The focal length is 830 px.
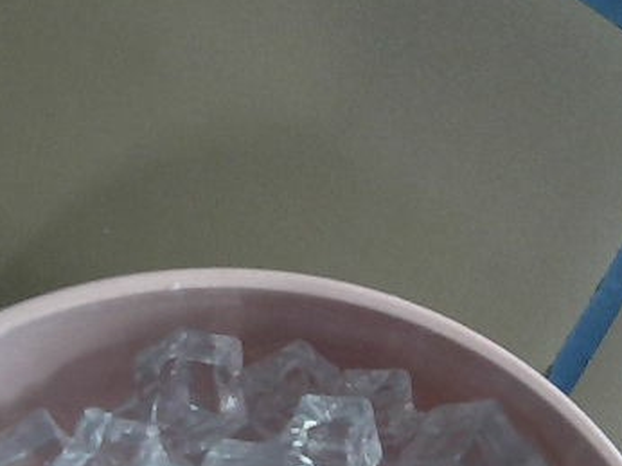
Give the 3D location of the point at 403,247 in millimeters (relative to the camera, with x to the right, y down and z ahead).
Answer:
(29, 4, 258)

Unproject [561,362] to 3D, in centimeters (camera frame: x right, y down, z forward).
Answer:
(8.0, 4.1, 26.0)

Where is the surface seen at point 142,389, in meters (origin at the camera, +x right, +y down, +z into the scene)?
(-0.042, 0.039, 0.206)

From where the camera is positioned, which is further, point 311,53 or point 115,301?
point 311,53

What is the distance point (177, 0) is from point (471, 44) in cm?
9.0

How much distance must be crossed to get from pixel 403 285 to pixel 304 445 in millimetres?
79

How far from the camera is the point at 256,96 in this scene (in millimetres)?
256

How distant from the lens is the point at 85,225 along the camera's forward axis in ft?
0.825

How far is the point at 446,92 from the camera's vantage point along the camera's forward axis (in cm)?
26.0

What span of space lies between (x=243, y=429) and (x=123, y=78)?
11.2cm

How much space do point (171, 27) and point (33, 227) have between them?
0.235 ft

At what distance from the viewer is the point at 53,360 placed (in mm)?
193

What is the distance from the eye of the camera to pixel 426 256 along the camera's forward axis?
0.258 metres

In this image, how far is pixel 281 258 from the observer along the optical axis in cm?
25.6

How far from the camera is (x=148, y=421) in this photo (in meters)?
0.200

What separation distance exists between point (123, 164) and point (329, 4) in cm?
7.8

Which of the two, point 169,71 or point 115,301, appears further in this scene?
point 169,71

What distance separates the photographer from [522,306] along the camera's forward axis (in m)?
0.260

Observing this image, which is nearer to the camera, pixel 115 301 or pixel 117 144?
pixel 115 301

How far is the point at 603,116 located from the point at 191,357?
0.151m

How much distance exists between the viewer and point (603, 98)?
263 mm
